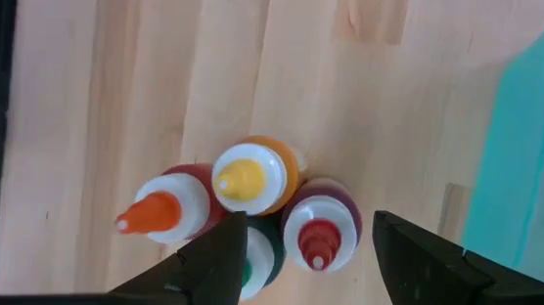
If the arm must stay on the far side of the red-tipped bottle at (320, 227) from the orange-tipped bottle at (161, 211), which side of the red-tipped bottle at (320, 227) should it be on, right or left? right
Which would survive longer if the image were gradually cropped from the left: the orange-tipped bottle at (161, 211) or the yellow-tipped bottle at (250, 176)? the yellow-tipped bottle
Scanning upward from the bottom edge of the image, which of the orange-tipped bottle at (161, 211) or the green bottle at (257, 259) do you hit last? the orange-tipped bottle
